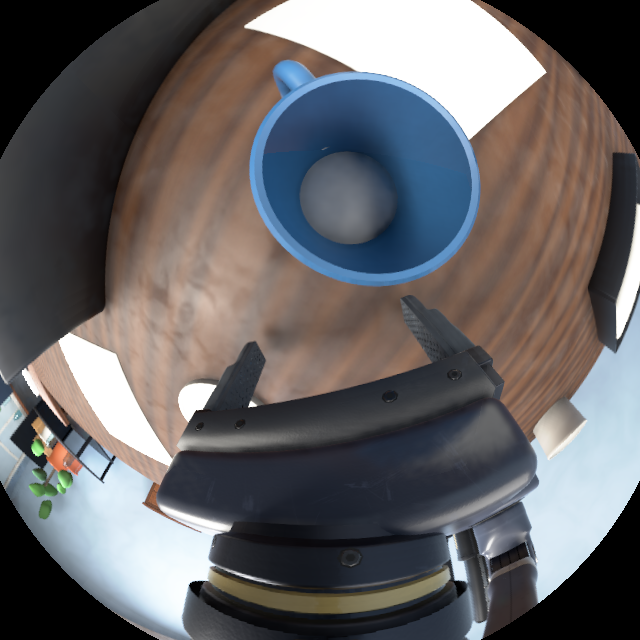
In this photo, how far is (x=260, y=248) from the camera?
0.144m

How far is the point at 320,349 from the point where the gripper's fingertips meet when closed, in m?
0.028

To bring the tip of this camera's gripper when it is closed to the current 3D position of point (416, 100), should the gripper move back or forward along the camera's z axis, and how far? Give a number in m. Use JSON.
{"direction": "back", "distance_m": 0.116}

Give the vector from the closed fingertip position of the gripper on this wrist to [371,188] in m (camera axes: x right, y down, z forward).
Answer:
(0.027, -0.093, -0.037)

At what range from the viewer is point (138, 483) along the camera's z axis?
173.3cm

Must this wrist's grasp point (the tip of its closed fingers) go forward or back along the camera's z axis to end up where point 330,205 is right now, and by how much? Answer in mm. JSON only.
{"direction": "back", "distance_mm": 31}

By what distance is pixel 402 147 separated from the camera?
7.6 cm

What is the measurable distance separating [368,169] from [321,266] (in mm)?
100

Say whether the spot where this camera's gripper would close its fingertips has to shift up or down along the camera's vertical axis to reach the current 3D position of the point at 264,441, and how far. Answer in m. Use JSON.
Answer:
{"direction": "down", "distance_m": 0.028}

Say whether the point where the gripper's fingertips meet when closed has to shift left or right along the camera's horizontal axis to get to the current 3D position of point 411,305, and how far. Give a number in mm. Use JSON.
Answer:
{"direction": "right", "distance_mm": 51}

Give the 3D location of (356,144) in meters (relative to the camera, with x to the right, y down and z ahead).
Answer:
(0.021, -0.102, 0.095)

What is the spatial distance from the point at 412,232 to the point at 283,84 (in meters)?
0.096

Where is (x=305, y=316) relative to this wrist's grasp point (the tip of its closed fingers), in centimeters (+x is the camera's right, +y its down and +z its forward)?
(-1.7, -1.1, 1.0)

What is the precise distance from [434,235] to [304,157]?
0.077m

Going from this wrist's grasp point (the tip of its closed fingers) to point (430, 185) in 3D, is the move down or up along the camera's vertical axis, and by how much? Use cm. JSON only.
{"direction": "up", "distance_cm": 7.0}

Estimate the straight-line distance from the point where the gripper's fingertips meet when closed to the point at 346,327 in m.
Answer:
0.020

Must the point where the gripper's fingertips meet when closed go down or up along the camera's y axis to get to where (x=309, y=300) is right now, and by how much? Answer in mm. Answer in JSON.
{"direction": "up", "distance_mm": 23}

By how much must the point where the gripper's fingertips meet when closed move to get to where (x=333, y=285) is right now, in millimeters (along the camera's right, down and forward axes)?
(4, -33, -1)

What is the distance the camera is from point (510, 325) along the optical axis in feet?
0.534

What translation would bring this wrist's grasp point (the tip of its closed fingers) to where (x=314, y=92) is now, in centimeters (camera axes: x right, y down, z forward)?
(-0.8, -8.0, -11.5)
